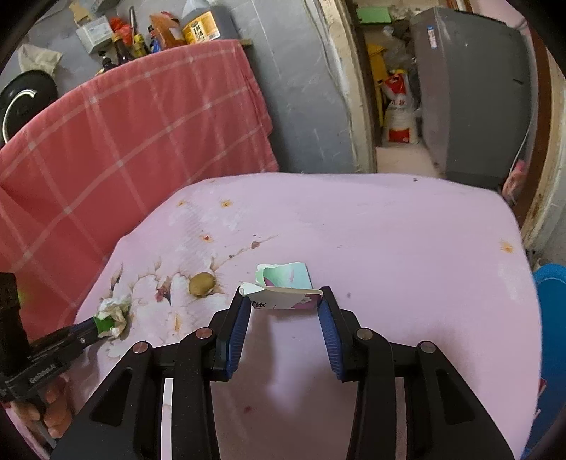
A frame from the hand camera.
Prompt: Who's closer to the camera, the spot at pixel column 415, row 81 or the spot at pixel column 337, row 78? Reply in plain English.
Response: the spot at pixel column 337, row 78

Prompt: What's the distance from my viewpoint to the spot at pixel column 311, row 356? [cm] Reply in plain English.
Response: That's 10.1cm.

Prompt: the depth at the spot at pixel column 400, row 272? [cm] Reply in plain English.
Response: Estimated at 11.9cm.

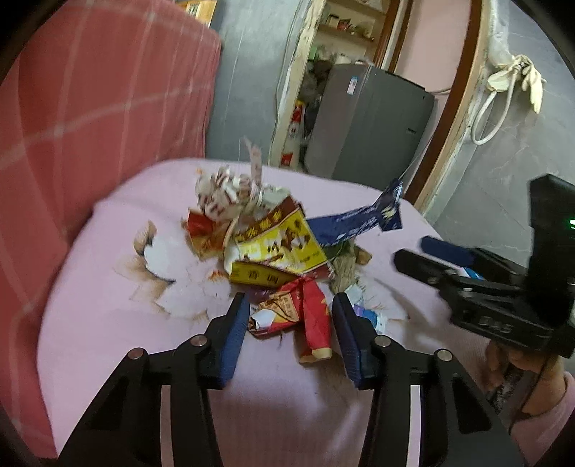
Prompt: Who's closer to the camera, the spot at pixel column 132, row 200 or the spot at pixel column 427, row 214? Reply in plain English.
Response: the spot at pixel column 132, row 200

Prompt: What's the distance from my viewpoint to the spot at pixel column 404, row 163? [cm] Reply in plain English.
Response: That's 114.1cm.

Prompt: the depth at the spot at pixel column 297, row 206? [cm] Reply in plain English.
Response: Estimated at 14.0cm.

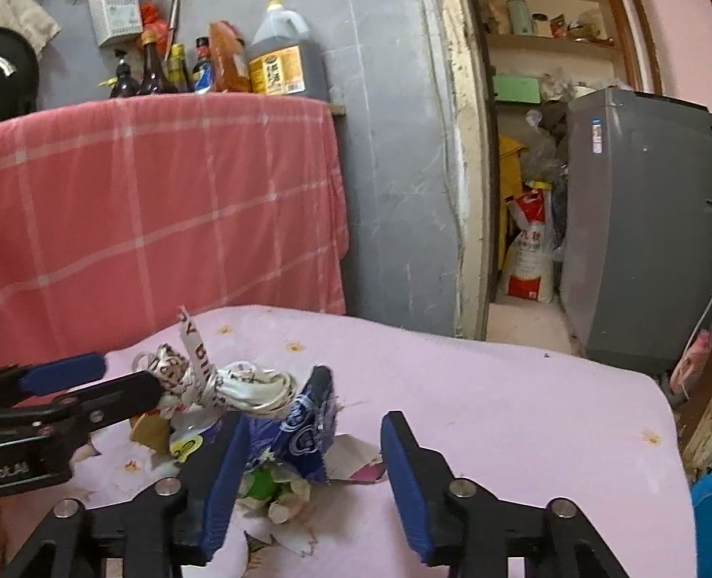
Prompt: Who's closer to the camera, the spot at pixel column 270, row 325 or the spot at pixel column 323, row 180? Reply in plain English.
Response: the spot at pixel column 270, row 325

Prompt: What's the distance from my viewpoint to the spot at pixel column 418, row 472? [cm] Reply in plain English.
Response: That's 8.1cm.

Prompt: the depth at the spot at pixel column 346, row 41? [cm] Reply in plain English.
Response: Estimated at 56.0cm.

